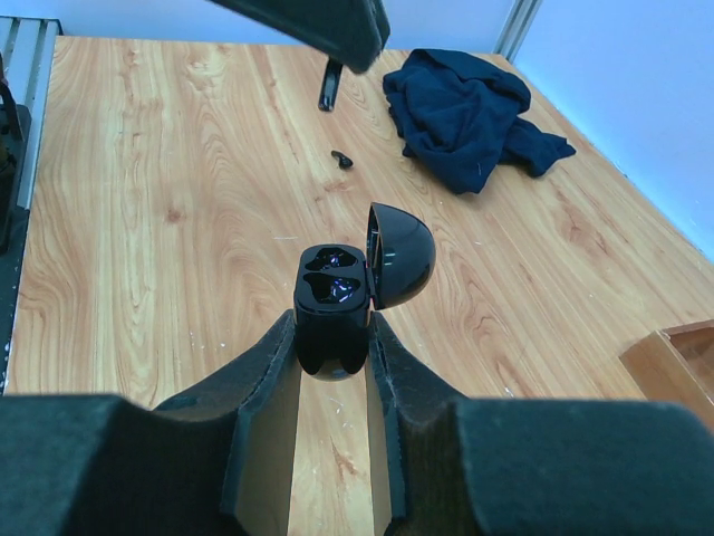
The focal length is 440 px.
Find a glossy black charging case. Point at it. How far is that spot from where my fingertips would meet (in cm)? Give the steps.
Where the fingertips would meet: pixel (334, 322), depth ≈ 14.9 cm
Glossy black charging case: pixel (338, 284), depth ≈ 11.8 cm
Forward = object depth - fingertip depth = 11.8 - 14.9 = -3.1 cm
Right of the fingertips ≈ 0.2 cm
Down from the fingertips ≈ -1.4 cm
Total distance = √(forward² + right² + down²) = √((-3.1)² + 0.2² + (-1.4)²) = 3.4 cm
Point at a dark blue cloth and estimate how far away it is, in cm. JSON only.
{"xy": [454, 111], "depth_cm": 49.6}
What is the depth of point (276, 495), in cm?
9.3
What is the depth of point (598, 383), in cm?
37.4
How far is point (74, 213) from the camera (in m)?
0.378
